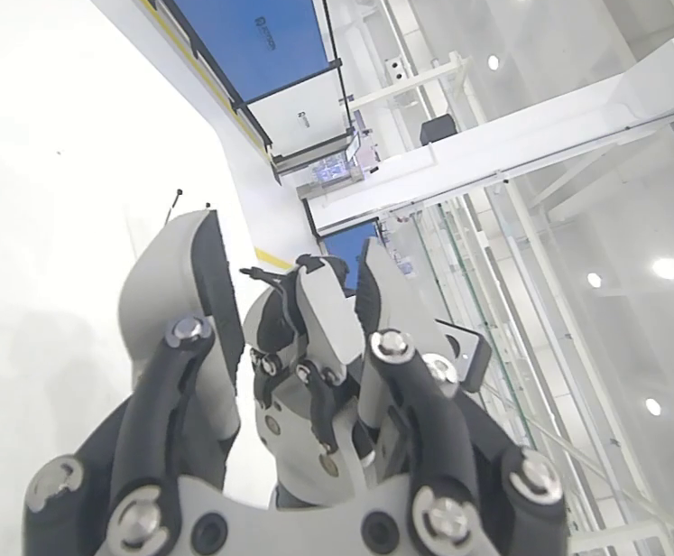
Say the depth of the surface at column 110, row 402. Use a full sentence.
Relative to the camera, the surface at column 110, row 402 sits at a depth of 0.26 metres.
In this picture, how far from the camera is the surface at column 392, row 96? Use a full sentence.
The surface at column 392, row 96 has a depth from the camera of 4.58 metres.
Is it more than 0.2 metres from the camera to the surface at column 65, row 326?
yep
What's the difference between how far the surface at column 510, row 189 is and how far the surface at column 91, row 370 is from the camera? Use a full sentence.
With the surface at column 91, row 370 set to zero depth, the surface at column 510, row 189 sits at 4.40 metres.
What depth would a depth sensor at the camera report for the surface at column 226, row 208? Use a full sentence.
The distance from the camera to the surface at column 226, row 208 comes out to 0.61 metres.
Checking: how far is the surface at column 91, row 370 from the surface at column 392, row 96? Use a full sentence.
The real-world distance between the surface at column 91, row 370 and the surface at column 392, row 96 is approximately 4.90 metres.
